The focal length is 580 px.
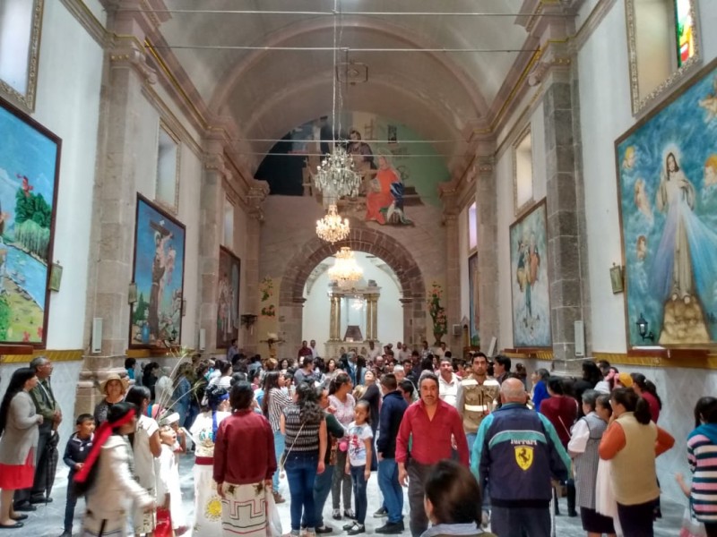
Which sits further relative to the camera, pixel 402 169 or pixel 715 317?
pixel 402 169

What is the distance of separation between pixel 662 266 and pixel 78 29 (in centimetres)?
834

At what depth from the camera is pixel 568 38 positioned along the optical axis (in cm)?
932

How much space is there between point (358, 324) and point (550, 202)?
20.8 m

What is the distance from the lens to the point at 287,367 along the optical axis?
12.2 meters

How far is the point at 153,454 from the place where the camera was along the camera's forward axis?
432 cm

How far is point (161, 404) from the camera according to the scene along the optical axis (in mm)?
5520

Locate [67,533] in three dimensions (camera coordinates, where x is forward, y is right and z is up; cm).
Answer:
(515, -258, -236)

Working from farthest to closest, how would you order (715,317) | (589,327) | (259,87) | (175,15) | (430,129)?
(430,129) > (259,87) > (175,15) > (589,327) > (715,317)

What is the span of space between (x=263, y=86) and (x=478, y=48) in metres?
6.64

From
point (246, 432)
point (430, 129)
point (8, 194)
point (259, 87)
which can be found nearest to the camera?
point (246, 432)

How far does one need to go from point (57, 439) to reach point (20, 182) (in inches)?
120

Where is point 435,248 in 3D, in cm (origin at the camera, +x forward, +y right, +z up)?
(2088, 276, 73)

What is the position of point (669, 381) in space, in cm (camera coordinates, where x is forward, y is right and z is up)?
(648, 347, -127)

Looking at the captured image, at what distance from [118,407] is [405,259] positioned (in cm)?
1756

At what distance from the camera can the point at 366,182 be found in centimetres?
2105

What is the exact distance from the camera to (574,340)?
8.81m

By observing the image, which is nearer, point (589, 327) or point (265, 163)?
point (589, 327)

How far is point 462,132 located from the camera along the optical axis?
1568cm

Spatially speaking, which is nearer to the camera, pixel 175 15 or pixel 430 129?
pixel 175 15

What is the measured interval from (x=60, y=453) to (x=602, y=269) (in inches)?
321

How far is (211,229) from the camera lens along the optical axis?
14.2 metres

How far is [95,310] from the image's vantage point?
28.7 ft
